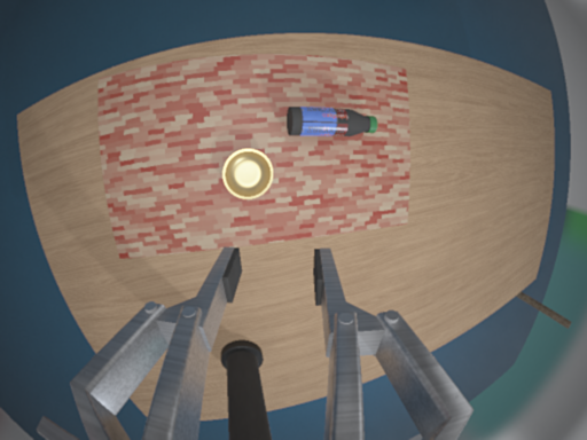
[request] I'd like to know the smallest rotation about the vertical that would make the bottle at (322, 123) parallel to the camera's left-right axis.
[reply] 1°
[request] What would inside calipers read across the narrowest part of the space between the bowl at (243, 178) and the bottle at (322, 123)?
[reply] 4.7 cm
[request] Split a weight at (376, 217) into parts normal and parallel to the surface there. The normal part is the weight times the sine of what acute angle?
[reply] 90°
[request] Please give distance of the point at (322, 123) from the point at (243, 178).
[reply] 14.7 cm
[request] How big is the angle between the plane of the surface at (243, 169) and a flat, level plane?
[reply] 1°
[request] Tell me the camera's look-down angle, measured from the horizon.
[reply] 70°
